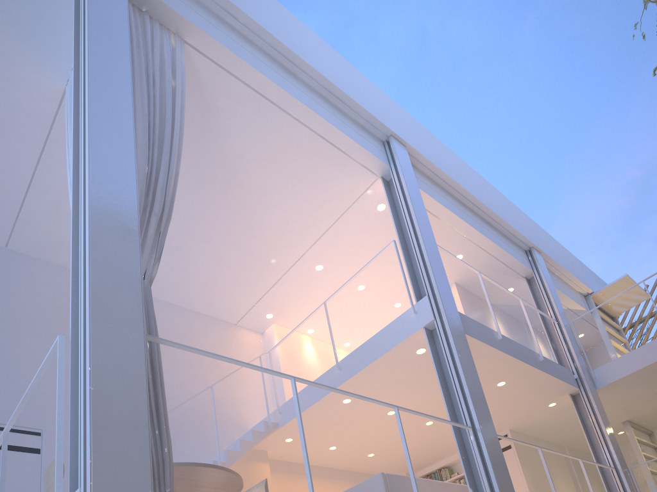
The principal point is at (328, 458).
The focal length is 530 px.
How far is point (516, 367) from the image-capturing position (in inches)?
142

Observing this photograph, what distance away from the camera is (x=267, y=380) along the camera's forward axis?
4.53 meters

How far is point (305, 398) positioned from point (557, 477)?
8.90ft

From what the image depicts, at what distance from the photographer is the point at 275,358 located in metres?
4.52

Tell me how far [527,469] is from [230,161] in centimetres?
332

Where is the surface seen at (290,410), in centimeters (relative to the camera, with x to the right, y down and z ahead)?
(-27, -34, 380)

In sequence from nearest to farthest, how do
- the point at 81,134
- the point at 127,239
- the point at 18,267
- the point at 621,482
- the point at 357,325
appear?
the point at 127,239 → the point at 81,134 → the point at 18,267 → the point at 621,482 → the point at 357,325

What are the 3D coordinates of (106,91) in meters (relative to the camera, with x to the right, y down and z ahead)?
(-0.74, -1.23, 1.77)

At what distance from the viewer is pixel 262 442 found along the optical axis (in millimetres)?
4045

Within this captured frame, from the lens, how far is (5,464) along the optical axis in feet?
6.18

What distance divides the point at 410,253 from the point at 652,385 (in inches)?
98.7

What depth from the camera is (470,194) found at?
394cm

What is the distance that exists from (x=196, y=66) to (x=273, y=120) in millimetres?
481

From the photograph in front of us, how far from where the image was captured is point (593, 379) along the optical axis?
167 inches

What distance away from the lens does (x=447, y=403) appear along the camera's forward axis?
280cm

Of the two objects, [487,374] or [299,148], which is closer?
[299,148]

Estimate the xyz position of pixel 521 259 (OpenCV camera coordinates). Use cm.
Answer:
(163, -168, 446)

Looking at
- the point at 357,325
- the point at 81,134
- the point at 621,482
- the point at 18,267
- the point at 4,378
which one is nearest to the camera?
the point at 81,134

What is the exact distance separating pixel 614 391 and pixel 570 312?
1.33 m

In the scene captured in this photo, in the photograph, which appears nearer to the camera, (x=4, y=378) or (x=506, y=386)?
(x=4, y=378)

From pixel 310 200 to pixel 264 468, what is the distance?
194cm

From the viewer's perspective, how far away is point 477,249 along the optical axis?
4185 mm

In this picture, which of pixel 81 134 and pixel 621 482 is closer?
pixel 81 134
